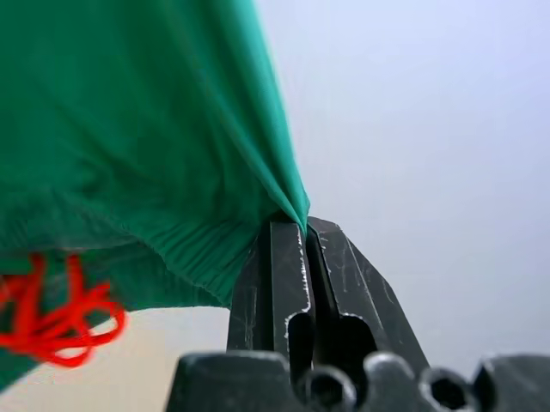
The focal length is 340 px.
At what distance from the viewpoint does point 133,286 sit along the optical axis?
0.137 meters

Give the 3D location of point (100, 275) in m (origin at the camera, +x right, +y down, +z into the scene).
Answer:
(-0.071, 0.029, 0.140)

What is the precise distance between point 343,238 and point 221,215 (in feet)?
0.140

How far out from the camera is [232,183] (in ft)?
0.321

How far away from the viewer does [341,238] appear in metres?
0.076

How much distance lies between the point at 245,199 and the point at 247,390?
0.190 feet

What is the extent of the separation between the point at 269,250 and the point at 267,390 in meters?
0.030

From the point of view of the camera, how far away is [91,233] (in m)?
0.130

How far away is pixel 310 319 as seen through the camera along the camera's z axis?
6.2 centimetres

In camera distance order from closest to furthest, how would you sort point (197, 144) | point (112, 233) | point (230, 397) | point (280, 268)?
point (230, 397) < point (280, 268) < point (197, 144) < point (112, 233)

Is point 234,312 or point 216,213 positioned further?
point 216,213

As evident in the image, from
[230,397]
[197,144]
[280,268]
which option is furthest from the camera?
[197,144]

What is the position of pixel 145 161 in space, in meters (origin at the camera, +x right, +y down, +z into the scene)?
(-0.040, -0.014, 0.106)

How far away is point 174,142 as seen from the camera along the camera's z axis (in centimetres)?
10.0

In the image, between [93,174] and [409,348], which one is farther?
[93,174]

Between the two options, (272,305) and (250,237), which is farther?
(250,237)

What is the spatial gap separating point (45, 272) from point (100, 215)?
0.053m

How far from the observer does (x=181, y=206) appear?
108 millimetres

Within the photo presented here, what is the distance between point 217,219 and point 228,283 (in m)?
0.020

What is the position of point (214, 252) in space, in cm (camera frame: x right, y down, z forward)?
(-1.8, 1.4, 10.3)

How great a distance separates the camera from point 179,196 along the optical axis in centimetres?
10.7

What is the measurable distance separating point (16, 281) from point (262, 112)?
0.144 meters

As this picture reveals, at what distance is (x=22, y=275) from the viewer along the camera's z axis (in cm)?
14.7
